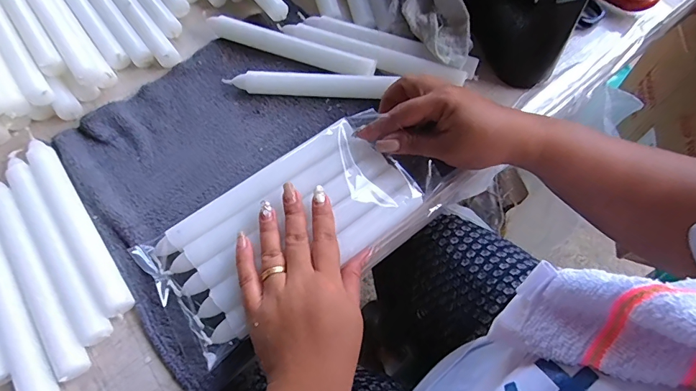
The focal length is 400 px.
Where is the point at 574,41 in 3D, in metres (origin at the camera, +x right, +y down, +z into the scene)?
(0.254, -0.173, 0.453)

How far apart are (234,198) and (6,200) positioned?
0.203m

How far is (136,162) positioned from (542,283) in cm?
35.6

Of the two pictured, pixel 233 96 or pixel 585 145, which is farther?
pixel 233 96

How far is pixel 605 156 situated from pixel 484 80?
15.3 cm

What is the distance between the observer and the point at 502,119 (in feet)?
1.044

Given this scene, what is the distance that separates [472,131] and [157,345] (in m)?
0.295

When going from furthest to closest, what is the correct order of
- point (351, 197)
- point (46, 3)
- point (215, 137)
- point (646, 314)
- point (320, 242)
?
point (46, 3) → point (215, 137) → point (351, 197) → point (320, 242) → point (646, 314)

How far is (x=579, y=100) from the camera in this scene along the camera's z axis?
44.1cm

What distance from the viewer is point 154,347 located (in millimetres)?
311

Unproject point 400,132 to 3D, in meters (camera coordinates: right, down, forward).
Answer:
(0.044, -0.053, 0.339)

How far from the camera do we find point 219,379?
31.1cm

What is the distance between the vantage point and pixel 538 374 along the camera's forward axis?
224 millimetres

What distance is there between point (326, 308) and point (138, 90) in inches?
12.24

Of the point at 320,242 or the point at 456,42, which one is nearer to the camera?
the point at 320,242

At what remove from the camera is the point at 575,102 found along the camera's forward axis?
0.437 meters

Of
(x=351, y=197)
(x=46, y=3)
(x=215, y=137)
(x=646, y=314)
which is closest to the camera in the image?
(x=646, y=314)

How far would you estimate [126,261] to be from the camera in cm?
33.7

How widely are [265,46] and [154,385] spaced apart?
0.340m

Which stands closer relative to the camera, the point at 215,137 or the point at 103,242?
the point at 103,242

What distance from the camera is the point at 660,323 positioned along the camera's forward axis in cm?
16.8

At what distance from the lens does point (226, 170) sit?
37.9 cm

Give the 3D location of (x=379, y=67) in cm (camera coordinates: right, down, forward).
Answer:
(3.3, -13.6, 42.8)
